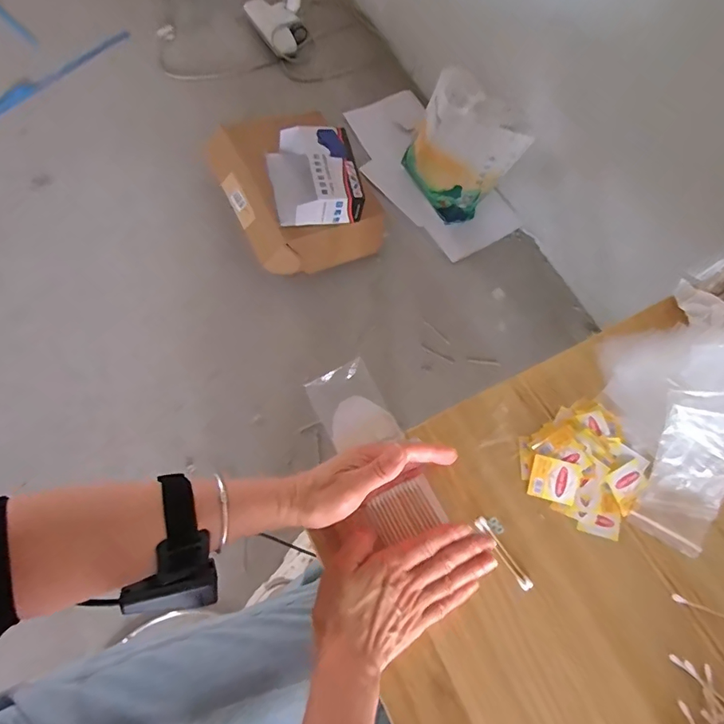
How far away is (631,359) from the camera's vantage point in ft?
1.574

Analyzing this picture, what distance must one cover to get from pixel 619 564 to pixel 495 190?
3.397ft

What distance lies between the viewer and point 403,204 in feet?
4.671

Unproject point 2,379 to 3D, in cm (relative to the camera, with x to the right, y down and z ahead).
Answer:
(-104.7, 5.0, 132.6)

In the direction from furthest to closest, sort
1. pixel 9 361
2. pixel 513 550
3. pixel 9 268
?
pixel 9 268 > pixel 9 361 > pixel 513 550

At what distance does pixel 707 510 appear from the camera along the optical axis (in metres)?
0.444

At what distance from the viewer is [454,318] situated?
1.171 m

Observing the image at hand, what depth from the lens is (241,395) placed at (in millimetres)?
1152

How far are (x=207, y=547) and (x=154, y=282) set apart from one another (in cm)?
173.5

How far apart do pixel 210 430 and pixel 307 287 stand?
1.447ft

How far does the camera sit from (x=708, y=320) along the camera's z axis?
504 mm

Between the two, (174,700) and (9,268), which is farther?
(9,268)

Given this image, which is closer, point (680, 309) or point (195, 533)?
point (195, 533)

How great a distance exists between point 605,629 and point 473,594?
0.417 ft

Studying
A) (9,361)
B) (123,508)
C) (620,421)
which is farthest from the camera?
(9,361)

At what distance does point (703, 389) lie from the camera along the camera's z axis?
437 millimetres

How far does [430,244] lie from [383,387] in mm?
423

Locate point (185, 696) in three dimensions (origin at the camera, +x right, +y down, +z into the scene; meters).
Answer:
(-0.142, 0.269, 0.366)

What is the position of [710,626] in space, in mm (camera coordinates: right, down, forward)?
(319, 242, 417)

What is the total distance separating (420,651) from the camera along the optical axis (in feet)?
1.295

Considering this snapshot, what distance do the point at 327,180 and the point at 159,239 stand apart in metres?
0.972

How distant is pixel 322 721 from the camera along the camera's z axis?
0.309 m

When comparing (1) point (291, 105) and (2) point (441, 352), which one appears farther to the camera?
(1) point (291, 105)
